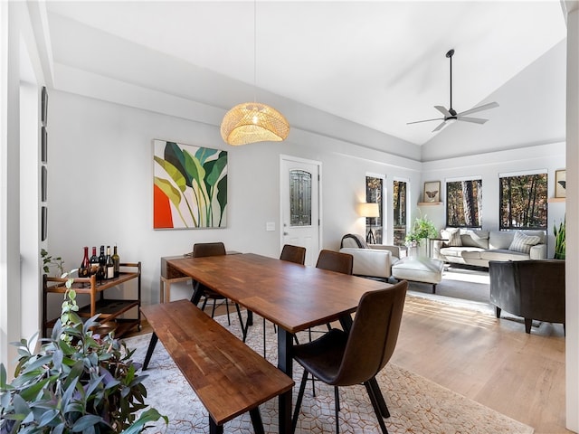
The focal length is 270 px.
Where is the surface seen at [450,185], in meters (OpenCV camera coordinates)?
(4.20, -0.82, 7.15)

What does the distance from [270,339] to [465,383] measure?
1584 mm

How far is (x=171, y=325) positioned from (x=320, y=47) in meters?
3.45

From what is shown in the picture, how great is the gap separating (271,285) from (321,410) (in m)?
0.82

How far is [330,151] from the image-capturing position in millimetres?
5090

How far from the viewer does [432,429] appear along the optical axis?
152 centimetres

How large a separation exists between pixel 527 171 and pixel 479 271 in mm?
2415

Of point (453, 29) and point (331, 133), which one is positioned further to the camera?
point (331, 133)

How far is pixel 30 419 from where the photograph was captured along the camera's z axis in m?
0.53

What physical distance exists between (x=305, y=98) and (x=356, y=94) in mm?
906

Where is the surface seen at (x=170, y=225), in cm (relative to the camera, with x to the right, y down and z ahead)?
(-141, 10, 324)

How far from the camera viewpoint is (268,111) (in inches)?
85.7

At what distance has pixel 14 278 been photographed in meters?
1.38

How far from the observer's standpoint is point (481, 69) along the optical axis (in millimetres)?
4855

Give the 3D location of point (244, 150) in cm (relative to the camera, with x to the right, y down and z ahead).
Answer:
(-64, -95, 390)

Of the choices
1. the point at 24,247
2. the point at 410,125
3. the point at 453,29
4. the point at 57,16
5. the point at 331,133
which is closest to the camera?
the point at 24,247

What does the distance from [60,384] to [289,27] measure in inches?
137

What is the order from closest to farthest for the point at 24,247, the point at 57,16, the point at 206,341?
the point at 206,341
the point at 24,247
the point at 57,16

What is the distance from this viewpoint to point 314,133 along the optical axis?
4.77m

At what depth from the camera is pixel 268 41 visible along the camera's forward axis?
316cm

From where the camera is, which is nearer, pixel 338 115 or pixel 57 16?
pixel 57 16

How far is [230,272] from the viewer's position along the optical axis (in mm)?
2072

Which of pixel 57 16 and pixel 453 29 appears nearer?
pixel 57 16
